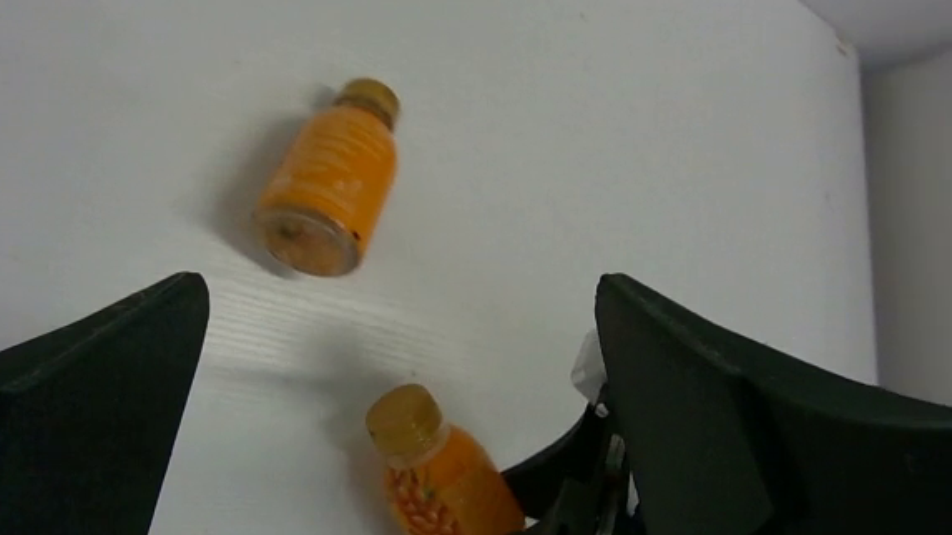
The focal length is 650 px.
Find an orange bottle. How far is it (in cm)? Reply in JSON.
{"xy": [451, 500], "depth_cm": 32.5}
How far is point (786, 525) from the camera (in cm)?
7.1
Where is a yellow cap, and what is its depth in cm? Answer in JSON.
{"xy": [404, 421], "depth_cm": 34.4}
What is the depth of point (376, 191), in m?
0.35
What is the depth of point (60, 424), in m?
0.09
